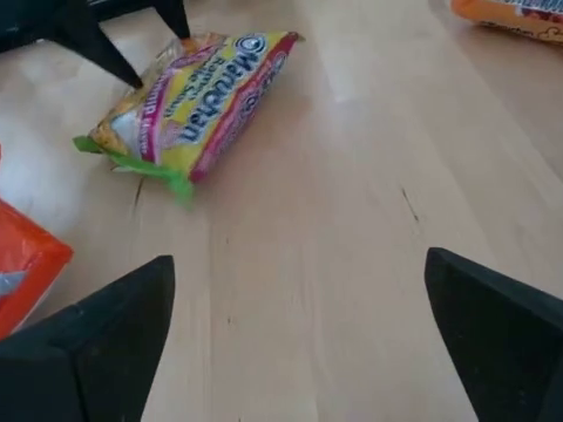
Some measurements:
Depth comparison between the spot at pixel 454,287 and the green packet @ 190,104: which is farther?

The green packet @ 190,104

